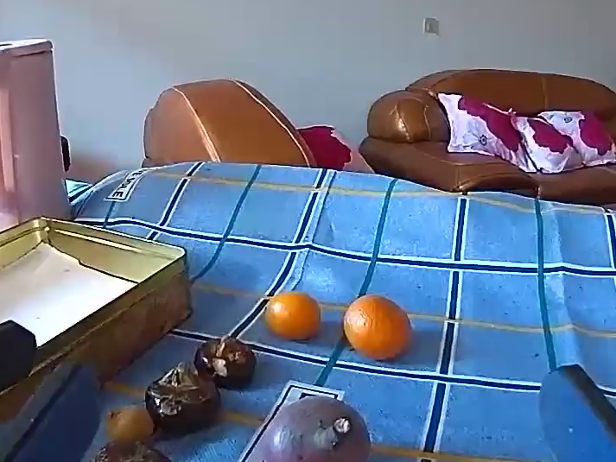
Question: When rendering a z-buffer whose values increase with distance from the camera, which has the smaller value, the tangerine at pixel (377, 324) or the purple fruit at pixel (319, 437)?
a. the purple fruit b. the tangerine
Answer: a. the purple fruit

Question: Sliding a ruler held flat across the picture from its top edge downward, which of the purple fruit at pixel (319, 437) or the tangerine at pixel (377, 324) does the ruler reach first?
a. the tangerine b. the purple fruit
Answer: a. the tangerine

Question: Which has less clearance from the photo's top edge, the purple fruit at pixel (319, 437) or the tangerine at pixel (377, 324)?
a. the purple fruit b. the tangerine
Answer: b. the tangerine

